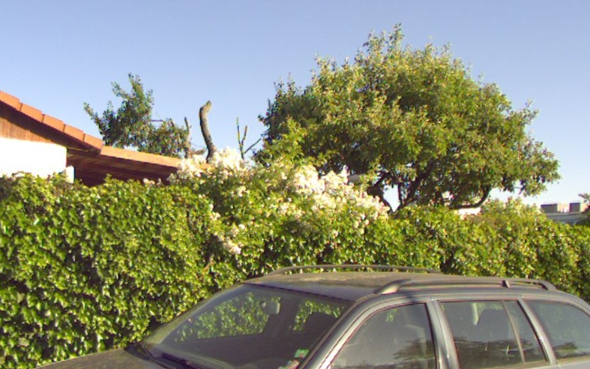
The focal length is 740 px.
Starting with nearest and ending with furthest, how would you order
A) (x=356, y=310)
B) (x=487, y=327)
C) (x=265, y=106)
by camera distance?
(x=356, y=310)
(x=487, y=327)
(x=265, y=106)

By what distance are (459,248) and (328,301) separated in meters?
5.94

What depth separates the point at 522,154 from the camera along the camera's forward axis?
546 inches

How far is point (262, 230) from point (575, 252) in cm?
542

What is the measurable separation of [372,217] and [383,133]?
3419 millimetres

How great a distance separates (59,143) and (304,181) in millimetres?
4304

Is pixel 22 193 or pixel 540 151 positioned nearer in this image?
pixel 22 193

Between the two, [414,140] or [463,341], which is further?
[414,140]

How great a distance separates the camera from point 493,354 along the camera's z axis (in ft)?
16.4

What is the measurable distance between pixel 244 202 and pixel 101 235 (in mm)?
1834

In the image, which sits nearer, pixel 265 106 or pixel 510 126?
pixel 510 126

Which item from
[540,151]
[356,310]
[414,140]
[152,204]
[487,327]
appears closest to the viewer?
[356,310]

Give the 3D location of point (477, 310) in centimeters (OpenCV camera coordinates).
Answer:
(112, 78, 498)

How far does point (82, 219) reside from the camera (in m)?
6.42

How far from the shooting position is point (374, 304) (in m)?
4.05

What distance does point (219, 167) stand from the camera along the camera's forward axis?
790cm

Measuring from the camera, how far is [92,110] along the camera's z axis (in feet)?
57.4

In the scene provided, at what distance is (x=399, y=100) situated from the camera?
1339 centimetres

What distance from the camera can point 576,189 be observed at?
59.8m

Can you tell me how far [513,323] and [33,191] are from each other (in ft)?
12.8

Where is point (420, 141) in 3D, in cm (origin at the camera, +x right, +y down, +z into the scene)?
(188, -62, 1243)

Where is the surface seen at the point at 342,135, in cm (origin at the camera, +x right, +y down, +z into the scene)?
(72, -76, 1273)

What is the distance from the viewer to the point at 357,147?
1264 cm
